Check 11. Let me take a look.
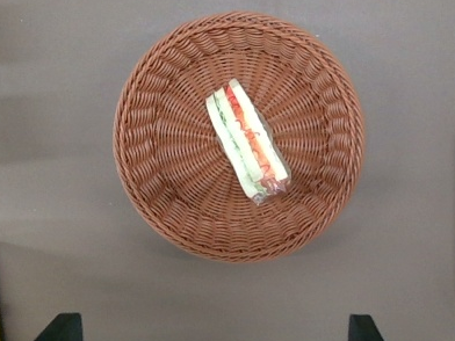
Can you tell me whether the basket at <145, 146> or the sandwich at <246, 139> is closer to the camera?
the sandwich
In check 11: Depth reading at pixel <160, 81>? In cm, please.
around 55.0 cm
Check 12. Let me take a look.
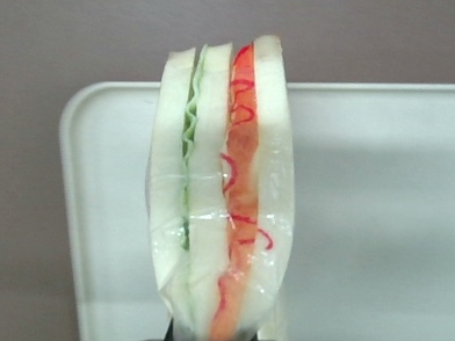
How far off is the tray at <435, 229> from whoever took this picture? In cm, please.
around 29.5 cm
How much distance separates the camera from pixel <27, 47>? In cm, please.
around 29.1 cm
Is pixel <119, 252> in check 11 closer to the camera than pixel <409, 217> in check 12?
no
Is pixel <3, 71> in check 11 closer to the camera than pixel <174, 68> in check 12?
no
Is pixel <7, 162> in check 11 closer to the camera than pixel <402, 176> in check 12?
no
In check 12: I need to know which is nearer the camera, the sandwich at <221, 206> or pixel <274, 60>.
the sandwich at <221, 206>
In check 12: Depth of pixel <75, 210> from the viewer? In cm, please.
around 30.9 cm
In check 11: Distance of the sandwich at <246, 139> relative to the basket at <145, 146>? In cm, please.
around 14.9 cm
